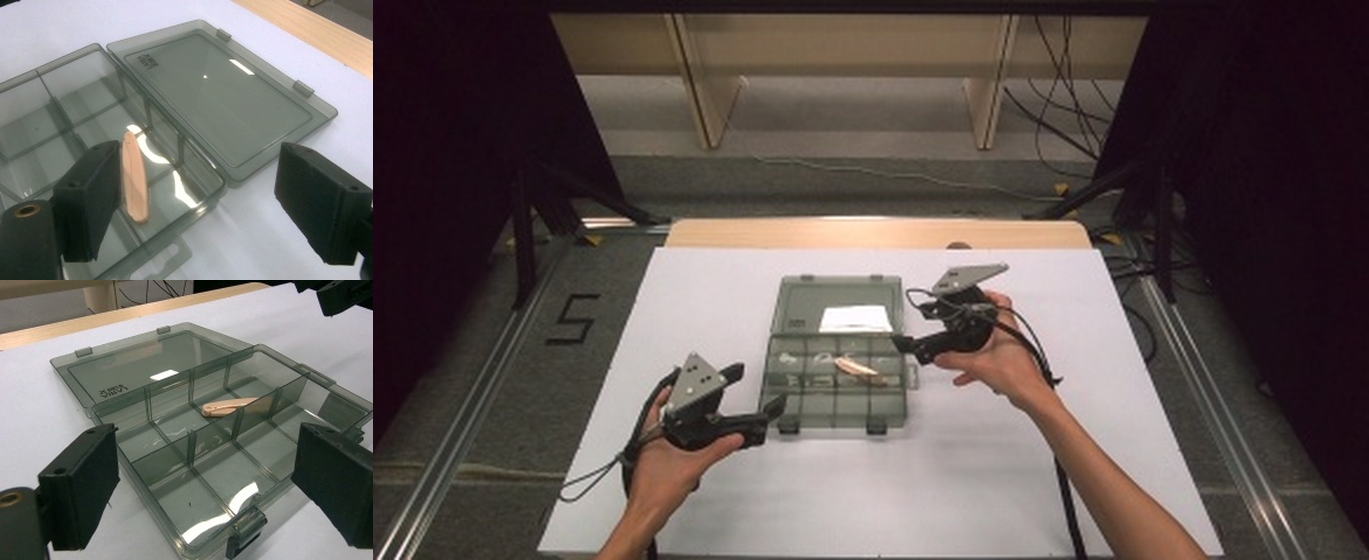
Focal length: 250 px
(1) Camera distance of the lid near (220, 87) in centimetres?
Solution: 27.1 cm
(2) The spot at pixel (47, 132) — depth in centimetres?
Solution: 24.0 cm
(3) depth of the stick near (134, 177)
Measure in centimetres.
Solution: 20.2 cm
